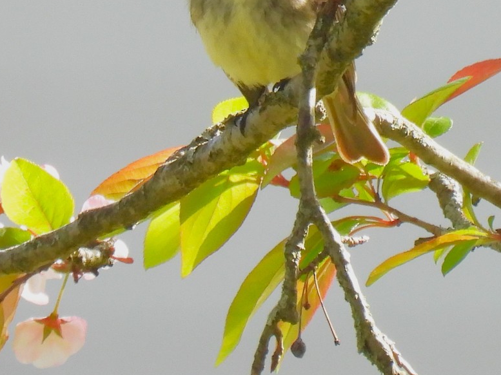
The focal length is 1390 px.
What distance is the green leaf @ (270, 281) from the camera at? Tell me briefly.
The range from the camera to the green leaf @ (270, 281) is 53.5 centimetres.

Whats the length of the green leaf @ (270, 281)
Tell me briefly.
In the real world, the longest dimension of the green leaf @ (270, 281) is about 7.8 centimetres.

